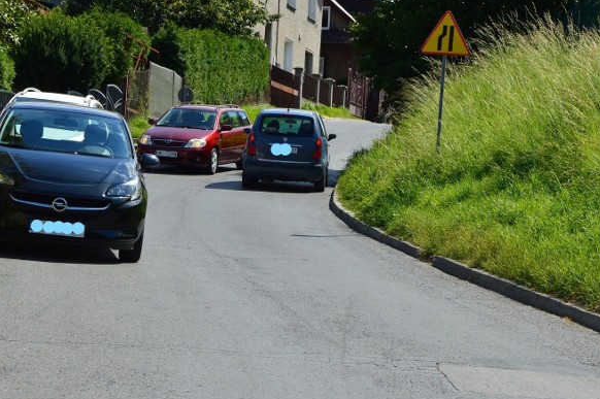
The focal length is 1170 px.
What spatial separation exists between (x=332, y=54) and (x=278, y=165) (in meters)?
56.0

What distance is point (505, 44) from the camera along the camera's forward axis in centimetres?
2538

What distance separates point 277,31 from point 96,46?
2421cm

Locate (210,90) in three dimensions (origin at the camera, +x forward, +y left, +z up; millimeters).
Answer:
(43897, 3346, 4101)

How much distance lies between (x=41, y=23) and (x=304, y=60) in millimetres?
31334

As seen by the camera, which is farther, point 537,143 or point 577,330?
point 537,143

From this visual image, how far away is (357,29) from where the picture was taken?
28.7m

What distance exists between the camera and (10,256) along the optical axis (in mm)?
12069

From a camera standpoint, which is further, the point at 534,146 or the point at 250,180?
the point at 250,180

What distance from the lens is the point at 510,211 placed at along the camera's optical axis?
1461 cm

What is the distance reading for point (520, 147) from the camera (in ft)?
57.4

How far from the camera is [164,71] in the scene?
38289 mm

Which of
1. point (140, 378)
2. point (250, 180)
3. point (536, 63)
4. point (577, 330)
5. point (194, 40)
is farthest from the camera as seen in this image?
point (194, 40)

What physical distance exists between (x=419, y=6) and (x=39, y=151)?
15950 millimetres

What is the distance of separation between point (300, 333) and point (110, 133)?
17.4ft

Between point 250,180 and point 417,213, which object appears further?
point 250,180

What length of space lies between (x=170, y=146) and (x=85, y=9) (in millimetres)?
19786

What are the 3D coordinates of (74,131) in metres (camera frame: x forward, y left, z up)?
(13.31, 2.57, 0.78)

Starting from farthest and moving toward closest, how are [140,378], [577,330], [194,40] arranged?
1. [194,40]
2. [577,330]
3. [140,378]

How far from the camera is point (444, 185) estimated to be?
1794 cm

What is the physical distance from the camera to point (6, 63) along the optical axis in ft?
92.0

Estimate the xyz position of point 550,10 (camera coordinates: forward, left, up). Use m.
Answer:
(26.23, -5.55, 4.19)

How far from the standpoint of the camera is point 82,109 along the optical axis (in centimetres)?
1372
